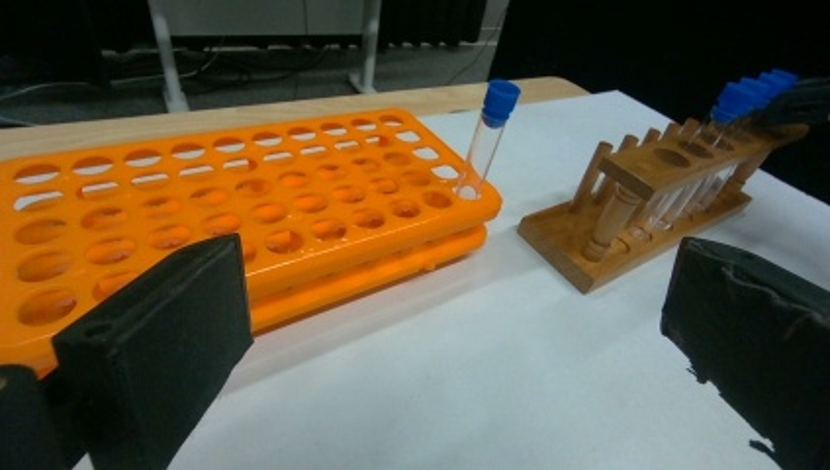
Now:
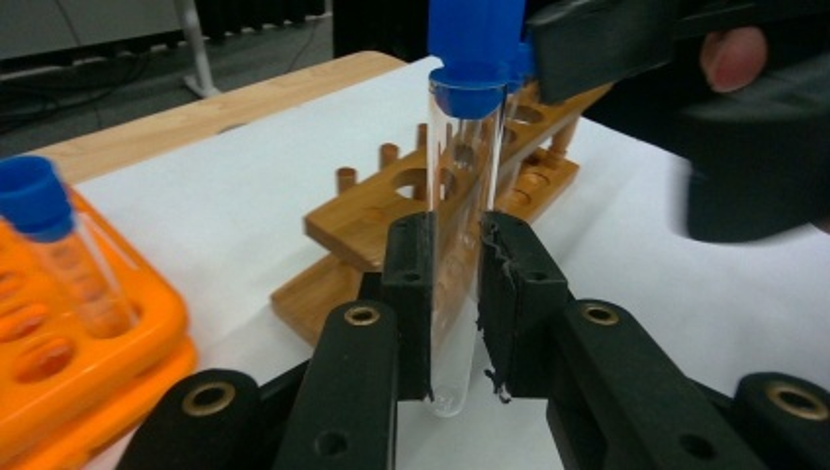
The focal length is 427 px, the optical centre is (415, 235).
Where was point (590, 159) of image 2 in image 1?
[760, 197]
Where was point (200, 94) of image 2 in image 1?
[359, 90]
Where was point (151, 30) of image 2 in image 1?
[340, 31]
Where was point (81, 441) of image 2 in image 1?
[435, 255]
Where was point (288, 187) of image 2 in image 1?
[515, 159]
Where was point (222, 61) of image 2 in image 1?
[381, 67]
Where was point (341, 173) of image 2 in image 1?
[603, 144]
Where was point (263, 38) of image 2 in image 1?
[418, 54]
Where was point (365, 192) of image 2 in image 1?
[636, 153]
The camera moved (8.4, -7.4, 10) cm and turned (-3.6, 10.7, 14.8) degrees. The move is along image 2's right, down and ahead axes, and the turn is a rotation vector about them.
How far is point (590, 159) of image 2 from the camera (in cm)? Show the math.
Match in image 1: (760, 197)
Lens distortion: small
With the camera's turn undone = (760, 197) rotated by (3.6, -10.7, -14.8) degrees = (627, 107)
Parallax in y = 107 - 159 = -52 px
Pixels from centre = 107 - 235 = -128 px
Depth = (focal length · move down - pixels from centre · move ahead) / parallax = (427 · (-7.4) - (-128) · 10) / (-52) = (-3159.8 - (-1280)) / (-52) = -1879.8 / (-52) = 36.1 cm
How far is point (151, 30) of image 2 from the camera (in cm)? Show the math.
Match in image 1: (340, 31)
Lens distortion: small
With the camera's turn undone = (340, 31) rotated by (3.6, -10.7, -14.8) degrees = (191, 22)
Parallax in x = 191 - 151 = 40 px
Pixels from centre = 191 - 415 = -224 px
Depth = (focal length · move right - pixels from centre · move ahead) / parallax = (427 · 8.4 - (-224) · 10) / 40 = (3586.8 - (-2240)) / 40 = 5826.8 / 40 = 145.7 cm
